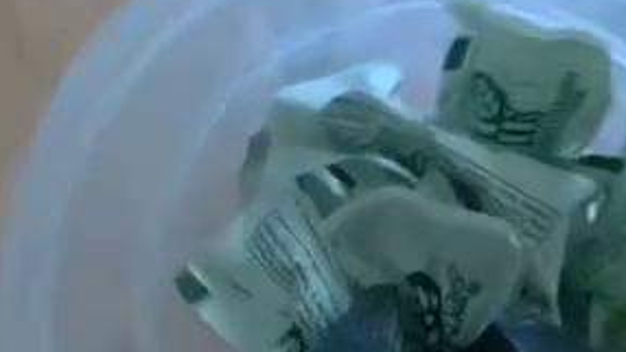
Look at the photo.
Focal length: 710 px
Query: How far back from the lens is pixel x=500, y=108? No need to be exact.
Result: Roughly 105 mm.
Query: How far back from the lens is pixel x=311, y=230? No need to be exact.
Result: Roughly 106 mm.
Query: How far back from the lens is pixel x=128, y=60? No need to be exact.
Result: Roughly 181 mm.
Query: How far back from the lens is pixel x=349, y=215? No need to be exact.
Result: Roughly 102 mm.
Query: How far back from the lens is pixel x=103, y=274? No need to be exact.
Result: Roughly 181 mm.
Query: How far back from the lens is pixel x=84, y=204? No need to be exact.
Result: Roughly 183 mm.
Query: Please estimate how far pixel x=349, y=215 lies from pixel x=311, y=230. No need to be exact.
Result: Roughly 7 mm.
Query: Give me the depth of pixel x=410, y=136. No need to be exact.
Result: Roughly 103 mm.
